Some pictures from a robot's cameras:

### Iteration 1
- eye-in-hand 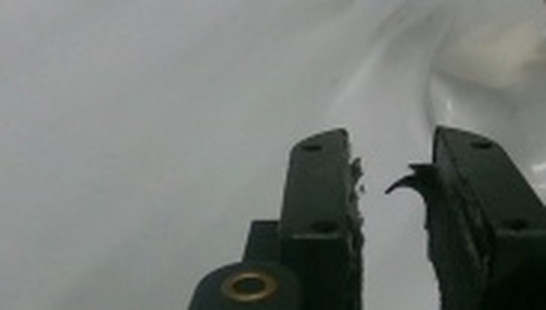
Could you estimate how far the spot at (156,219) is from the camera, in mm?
about 199 mm
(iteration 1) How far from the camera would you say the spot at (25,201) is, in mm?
about 196 mm
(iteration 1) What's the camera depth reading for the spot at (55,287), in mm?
about 185 mm

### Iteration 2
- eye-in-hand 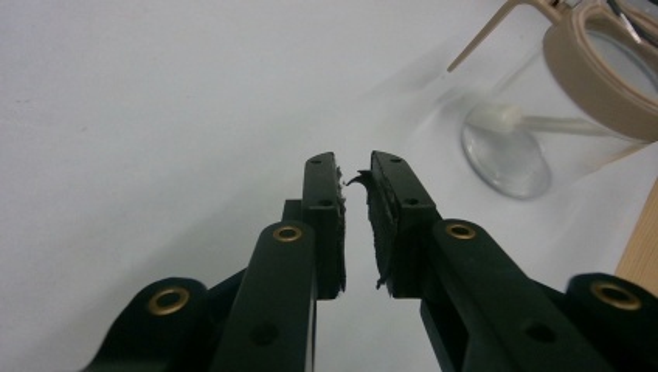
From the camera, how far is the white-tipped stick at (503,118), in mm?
about 217 mm
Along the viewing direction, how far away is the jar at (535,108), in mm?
about 193 mm
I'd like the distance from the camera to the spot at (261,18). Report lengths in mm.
about 241 mm
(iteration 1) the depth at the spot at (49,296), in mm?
about 184 mm
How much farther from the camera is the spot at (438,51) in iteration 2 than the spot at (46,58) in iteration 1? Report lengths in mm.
59 mm
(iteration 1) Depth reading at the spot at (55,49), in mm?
about 221 mm
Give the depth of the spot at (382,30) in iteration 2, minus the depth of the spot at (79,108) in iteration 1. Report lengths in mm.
58 mm
